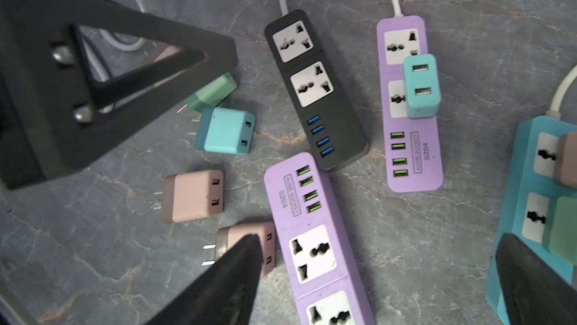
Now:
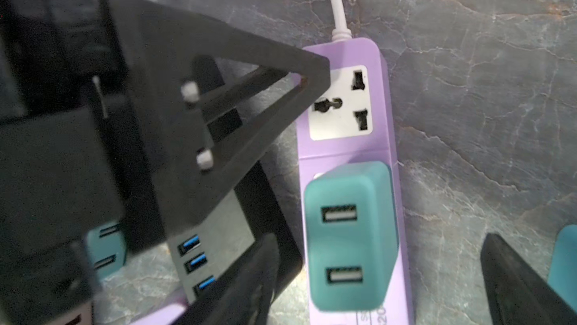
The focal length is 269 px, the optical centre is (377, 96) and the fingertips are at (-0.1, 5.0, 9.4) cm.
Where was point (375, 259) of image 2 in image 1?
[437, 84]
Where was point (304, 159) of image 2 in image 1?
[383, 73]
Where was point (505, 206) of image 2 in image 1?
[489, 112]
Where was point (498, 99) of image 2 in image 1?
[484, 56]
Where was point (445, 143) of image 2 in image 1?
[456, 79]
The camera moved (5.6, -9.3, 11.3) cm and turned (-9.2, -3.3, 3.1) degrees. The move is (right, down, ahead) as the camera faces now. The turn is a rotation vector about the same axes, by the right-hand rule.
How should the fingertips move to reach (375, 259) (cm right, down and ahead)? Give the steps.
Same point in image 1: (437, 84)
Lens distortion: small
Without the rotation = (437, 84) rotated by (9.2, 3.3, -3.1) degrees = (453, 36)
Parallax in y = 36 - 259 = -223 px
Pixels from centre = 36 - 96 = -60 px
Depth = (focal length * move down - pixels from centre * move ahead) / parallax = (269 * (-9.3) - (-60) * 11.3) / (-223) = (-2501.7 - (-678)) / (-223) = -1823.7 / (-223) = 8.2 cm
Right of the camera ~ -0.1 cm
Down from the camera ~ 4.6 cm
Offset = (right, down, depth) - fingertips = (-0.1, 4.6, 8.2) - (-0.1, 5.0, 9.4) = (0.0, -0.4, -1.2) cm
Would closing now pinch that exact spot? yes
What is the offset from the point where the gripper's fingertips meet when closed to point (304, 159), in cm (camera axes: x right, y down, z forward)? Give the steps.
Same point in image 1: (383, 73)
Lens distortion: small
Without the rotation = (383, 73) rotated by (9.2, 3.3, -3.1) degrees = (396, 28)
Parallax in y = 28 - 159 = -131 px
Pixels from centre = 28 - 96 = -68 px
Depth = (focal length * move down - pixels from centre * move ahead) / parallax = (269 * (-9.3) - (-68) * 11.3) / (-131) = (-2501.7 - (-768.4)) / (-131) = -1733.3 / (-131) = 13.2 cm
Right of the camera ~ -3.6 cm
Down from the camera ~ 2.9 cm
Offset = (right, down, depth) - fingertips = (-3.6, 2.9, 13.2) - (-0.1, 5.0, 9.4) = (-3.5, -2.1, 3.8) cm
Would closing now pinch that exact spot? no
